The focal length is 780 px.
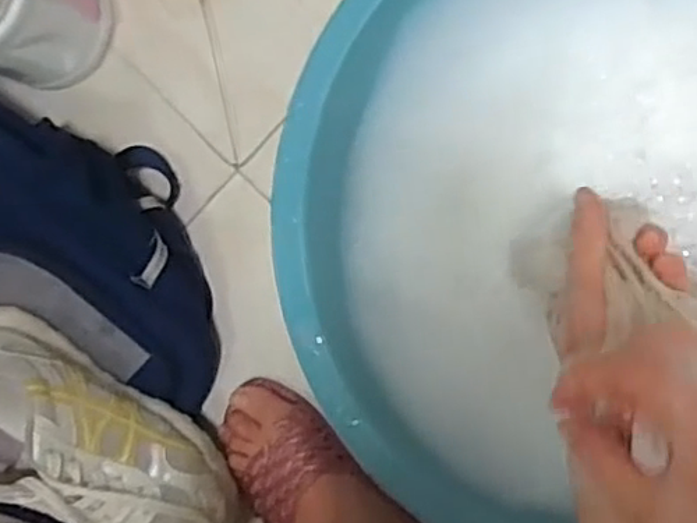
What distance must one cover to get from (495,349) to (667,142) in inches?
6.72

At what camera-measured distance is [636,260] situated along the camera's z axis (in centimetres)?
37.8

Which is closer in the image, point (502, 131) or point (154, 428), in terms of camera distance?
point (502, 131)

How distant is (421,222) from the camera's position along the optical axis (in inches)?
18.42

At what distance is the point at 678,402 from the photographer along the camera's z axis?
285 millimetres

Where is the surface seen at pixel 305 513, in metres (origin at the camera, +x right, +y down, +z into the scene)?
(-0.029, 0.183, 0.580)

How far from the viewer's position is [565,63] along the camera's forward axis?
0.461m

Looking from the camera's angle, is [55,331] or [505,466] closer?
[505,466]

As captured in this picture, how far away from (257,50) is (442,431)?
365 mm

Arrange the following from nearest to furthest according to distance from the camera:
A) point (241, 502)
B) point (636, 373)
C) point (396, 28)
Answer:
1. point (636, 373)
2. point (396, 28)
3. point (241, 502)

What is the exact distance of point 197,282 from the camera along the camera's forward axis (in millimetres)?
657

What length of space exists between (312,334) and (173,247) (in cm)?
22.6

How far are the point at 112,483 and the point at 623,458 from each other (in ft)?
1.307

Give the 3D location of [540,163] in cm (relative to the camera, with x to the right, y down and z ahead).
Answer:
(12.0, -6.1, 47.3)

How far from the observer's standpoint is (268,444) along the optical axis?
0.620 meters

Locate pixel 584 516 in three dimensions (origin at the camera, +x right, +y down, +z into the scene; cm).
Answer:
(10.2, 11.0, 32.9)

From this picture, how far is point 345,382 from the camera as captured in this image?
1.436 ft

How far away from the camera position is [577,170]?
0.474 meters

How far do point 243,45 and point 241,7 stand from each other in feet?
0.101

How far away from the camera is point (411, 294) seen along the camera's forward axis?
46.4 cm

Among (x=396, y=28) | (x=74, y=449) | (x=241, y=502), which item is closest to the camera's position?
(x=396, y=28)

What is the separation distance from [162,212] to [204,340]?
109mm

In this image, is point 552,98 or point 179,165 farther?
point 179,165
